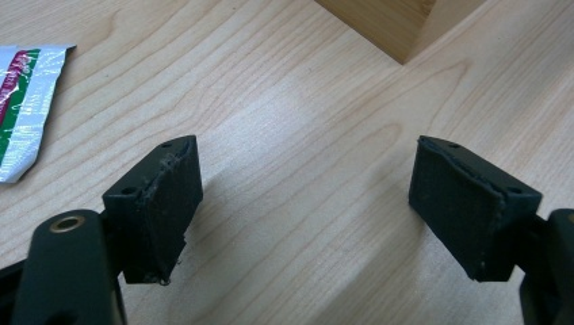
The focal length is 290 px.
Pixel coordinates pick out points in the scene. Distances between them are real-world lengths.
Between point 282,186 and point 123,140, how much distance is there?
62 millimetres

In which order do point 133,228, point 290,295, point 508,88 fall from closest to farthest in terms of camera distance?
point 133,228, point 290,295, point 508,88

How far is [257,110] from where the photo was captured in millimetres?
116

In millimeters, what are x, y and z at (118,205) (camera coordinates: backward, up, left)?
(-61, -9, 35)

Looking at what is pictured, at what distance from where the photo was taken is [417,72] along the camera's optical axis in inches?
4.93

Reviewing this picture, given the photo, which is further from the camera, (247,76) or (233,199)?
(247,76)

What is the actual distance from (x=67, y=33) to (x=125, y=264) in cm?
12.3

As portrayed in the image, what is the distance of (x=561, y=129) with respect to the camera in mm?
114

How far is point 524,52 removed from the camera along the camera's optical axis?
13.2 cm

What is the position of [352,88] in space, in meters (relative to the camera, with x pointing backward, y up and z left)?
(-0.121, 0.030, -0.028)

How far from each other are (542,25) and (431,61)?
0.063 meters

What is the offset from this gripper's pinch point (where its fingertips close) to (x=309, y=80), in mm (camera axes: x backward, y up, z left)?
(-10, 41, 1)

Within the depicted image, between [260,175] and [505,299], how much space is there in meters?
0.085

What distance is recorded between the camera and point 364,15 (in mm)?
126

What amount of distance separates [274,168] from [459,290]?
0.069m

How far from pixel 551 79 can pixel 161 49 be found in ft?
0.556

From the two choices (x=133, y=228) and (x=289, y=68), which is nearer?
(x=133, y=228)

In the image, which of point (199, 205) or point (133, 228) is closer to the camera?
point (133, 228)

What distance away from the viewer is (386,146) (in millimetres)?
109

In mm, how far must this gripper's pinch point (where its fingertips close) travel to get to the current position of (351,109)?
32

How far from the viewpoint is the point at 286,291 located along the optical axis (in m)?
0.087

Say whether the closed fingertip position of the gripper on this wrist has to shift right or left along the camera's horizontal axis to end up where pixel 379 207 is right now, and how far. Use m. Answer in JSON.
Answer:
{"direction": "right", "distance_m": 0.021}

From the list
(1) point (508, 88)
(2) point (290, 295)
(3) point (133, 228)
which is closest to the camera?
(3) point (133, 228)

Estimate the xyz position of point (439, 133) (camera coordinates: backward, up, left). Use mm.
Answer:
(-112, 11, -59)

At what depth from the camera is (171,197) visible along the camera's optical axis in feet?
0.242

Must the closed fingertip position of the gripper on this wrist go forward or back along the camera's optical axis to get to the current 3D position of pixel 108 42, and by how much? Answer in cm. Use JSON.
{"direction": "forward", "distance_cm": 1.8}

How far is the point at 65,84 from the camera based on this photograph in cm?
12.0
